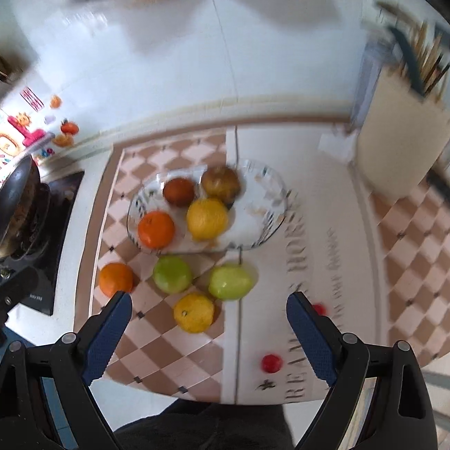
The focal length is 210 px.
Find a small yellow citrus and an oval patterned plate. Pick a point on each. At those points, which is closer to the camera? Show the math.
Small yellow citrus: pixel (193, 312), depth ≈ 26.4 cm
Oval patterned plate: pixel (268, 221), depth ≈ 32.2 cm
Compare the depths: 26.4 < 32.2
Closer to the camera: small yellow citrus
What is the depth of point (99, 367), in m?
0.07
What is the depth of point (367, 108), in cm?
27.2
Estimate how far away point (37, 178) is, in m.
0.38
